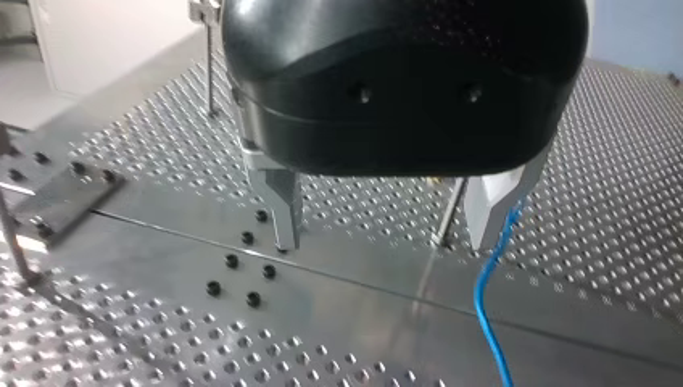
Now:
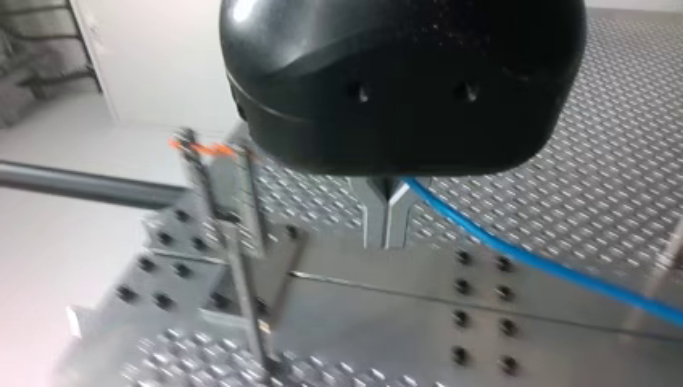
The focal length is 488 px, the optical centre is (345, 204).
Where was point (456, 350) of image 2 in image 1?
[209, 283]
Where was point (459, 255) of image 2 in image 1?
[257, 213]
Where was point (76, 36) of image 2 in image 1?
[24, 1]
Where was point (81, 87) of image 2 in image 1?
[26, 53]
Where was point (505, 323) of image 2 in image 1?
[266, 267]
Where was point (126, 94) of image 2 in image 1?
[66, 65]
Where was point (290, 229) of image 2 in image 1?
[109, 175]
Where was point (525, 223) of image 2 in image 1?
[331, 196]
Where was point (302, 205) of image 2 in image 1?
[133, 157]
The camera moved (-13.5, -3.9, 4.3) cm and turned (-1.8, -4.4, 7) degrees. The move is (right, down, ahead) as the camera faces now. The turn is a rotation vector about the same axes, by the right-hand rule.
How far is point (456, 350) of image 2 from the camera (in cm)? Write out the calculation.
Match in image 1: (209, 283)
Lens distortion: small
Without the rotation = (209, 283) rotated by (1.8, 4.4, -7) degrees = (258, 279)
Disparity in x = 258 - 456 = -198 px
Pixels from centre = 258 - 345 = -87 px
Depth = (focal length * move right - pixels from centre * move ahead) / disparity = (488 * (-13.5) - (-87) * 4.3) / (-198) = (-6588 - (-374.1)) / (-198) = -6213.9 / (-198) = 31.4 cm
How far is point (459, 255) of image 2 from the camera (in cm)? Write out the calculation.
Match in image 1: (257, 213)
Lens distortion: small
Without the rotation = (257, 213) rotated by (1.8, 4.4, -7) degrees = (296, 206)
Disparity in x = 296 - 459 = -163 px
Pixels from centre = 296 - 345 = -49 px
Depth = (focal length * move right - pixels from centre * move ahead) / disparity = (488 * (-13.5) - (-49) * 4.3) / (-163) = (-6588 - (-210.7)) / (-163) = -6377.3 / (-163) = 39.1 cm
